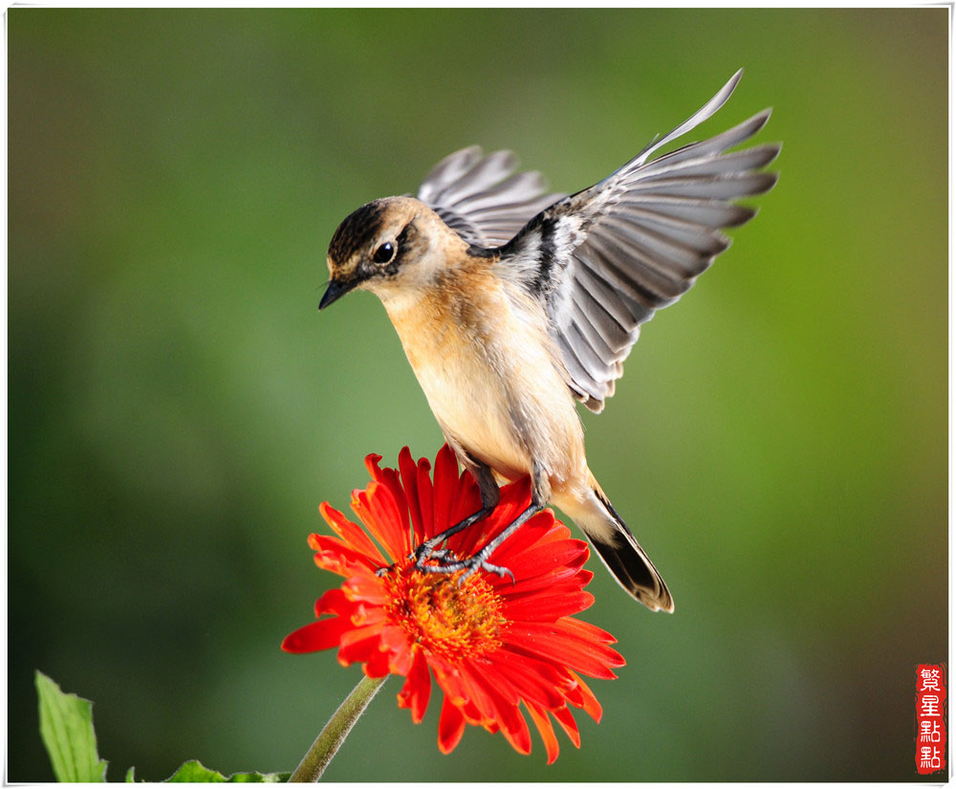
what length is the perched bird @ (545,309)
11.7 centimeters
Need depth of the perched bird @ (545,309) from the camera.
28.6 centimeters
